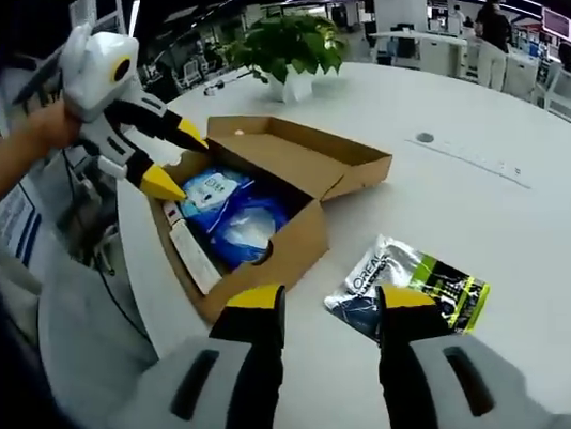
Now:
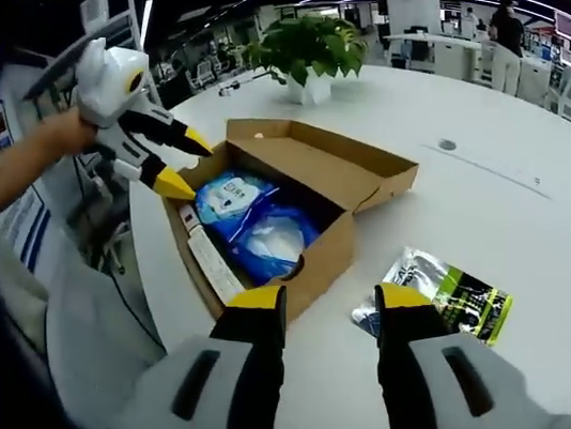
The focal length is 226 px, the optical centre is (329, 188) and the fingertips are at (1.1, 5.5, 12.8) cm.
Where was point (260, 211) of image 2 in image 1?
[237, 203]
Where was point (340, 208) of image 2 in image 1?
[309, 196]
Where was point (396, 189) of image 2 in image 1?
[368, 180]
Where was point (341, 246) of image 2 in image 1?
[311, 233]
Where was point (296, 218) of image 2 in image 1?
[270, 208]
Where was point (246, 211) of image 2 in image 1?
[223, 203]
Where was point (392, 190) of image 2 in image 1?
[364, 181]
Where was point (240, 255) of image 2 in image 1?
[217, 244]
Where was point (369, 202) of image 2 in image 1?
[336, 190]
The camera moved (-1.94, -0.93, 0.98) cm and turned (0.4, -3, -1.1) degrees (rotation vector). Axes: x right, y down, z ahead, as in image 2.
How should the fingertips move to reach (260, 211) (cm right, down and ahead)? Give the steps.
Same point in image 1: (237, 203)
Lens distortion: too large to triangulate
Estimated depth ≈ 27.6 cm
Right of the camera ≈ -8.8 cm
Down from the camera ≈ 3.0 cm
From the fingertips = (right, down, depth) - fingertips = (-8.8, 3.0, 27.6) - (1.1, 5.5, 12.8) = (-9.9, -2.5, 14.8) cm
Would closing now pinch that exact spot? no
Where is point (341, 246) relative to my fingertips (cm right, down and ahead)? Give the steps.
Same point in image 1: (311, 233)
Lens distortion: small
With the camera's turn undone = (311, 233) rotated by (-0.4, 3, 1.1) degrees = (322, 234)
Shift in x = 322 - 341 = -19 px
Pixels from centre = 322 - 329 = -7 px
Depth = (focal length × move right - pixels from centre × move ahead) / shift = (226 × (-1.94) - (-7) × 0.98) / (-19) = (-438.44 - (-6.86)) / (-19) = -431.58 / (-19) = 22.7 cm
Right of the camera ≈ 1.3 cm
Down from the camera ≈ 6.0 cm
From the fingertips = (right, down, depth) - fingertips = (1.3, 6.0, 22.7) - (1.1, 5.5, 12.8) = (0.2, 0.5, 9.9) cm
Would closing now pinch that exact spot? no
